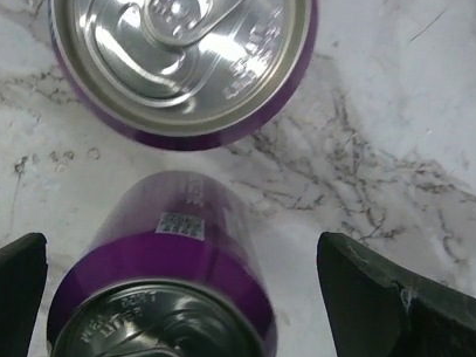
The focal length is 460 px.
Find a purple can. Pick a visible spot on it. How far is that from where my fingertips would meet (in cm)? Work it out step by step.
Where the fingertips would meet: at (182, 240), depth: about 14.9 cm
Purple can: at (163, 327), depth: about 11.0 cm
Forward = object depth - fingertip depth = 11.0 - 14.9 = -3.9 cm
Right of the fingertips: about -0.3 cm
Down from the fingertips: about 1.6 cm
Straight-line distance = sqrt(forward^2 + right^2 + down^2) = sqrt((-3.9)^2 + (-0.3)^2 + 1.6^2) = 4.2 cm
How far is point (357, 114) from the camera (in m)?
0.21
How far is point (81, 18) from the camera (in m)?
0.10
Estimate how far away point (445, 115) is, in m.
0.21
